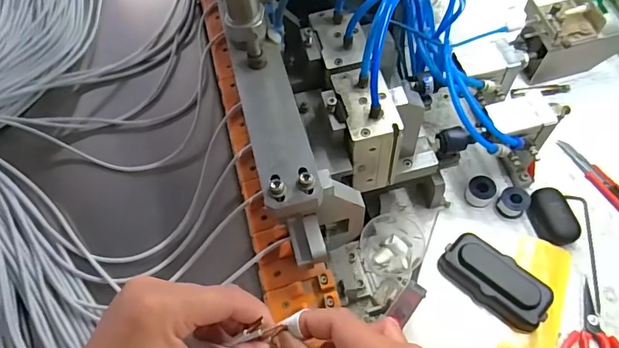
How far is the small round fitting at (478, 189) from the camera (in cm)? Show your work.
Opposite edges: (465, 191), (496, 191)
Physical span: about 3.6 cm
Span in pixels = 496 - 465 = 31 px
Focal length: about 450 px
Depth = focal length * physical span / span in pixels = 450 * 3.6 / 31 = 52.3 cm
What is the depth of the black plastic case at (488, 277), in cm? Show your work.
Opposite edges: (448, 245), (546, 318)
Physical span: about 12.3 cm
Span in pixels = sqrt((546 - 448)^2 + (318 - 245)^2) = 122 px
Depth = focal length * physical span / span in pixels = 450 * 12.3 / 122 = 45.4 cm
